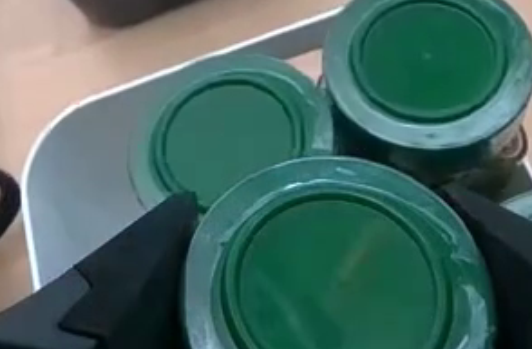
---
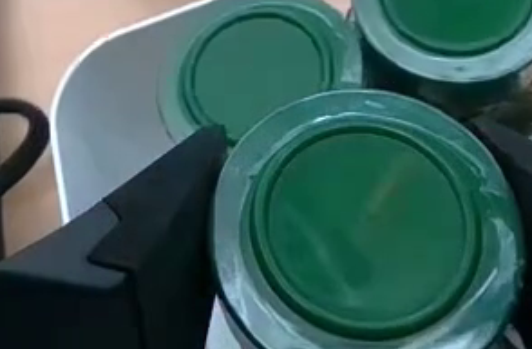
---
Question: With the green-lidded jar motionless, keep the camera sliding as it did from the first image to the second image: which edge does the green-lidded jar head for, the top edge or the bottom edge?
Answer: The top edge.

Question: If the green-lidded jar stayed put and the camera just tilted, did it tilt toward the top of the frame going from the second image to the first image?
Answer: Yes.

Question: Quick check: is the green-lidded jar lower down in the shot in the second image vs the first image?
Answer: No.

